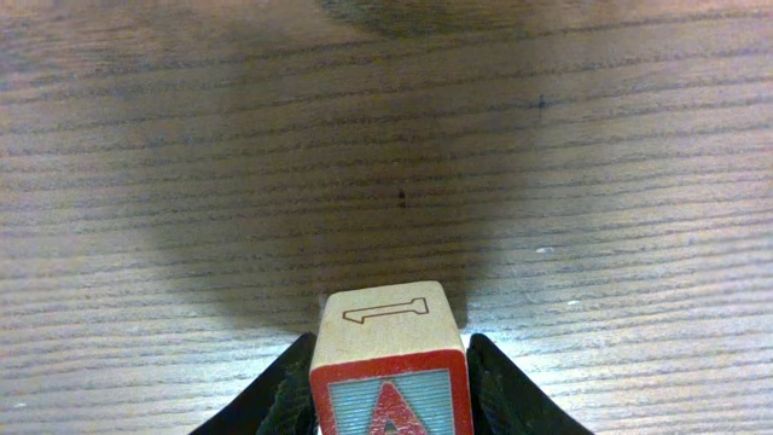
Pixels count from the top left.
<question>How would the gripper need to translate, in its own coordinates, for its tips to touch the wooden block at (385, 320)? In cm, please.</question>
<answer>right 0.0cm, up 1.6cm and back 0.6cm</answer>
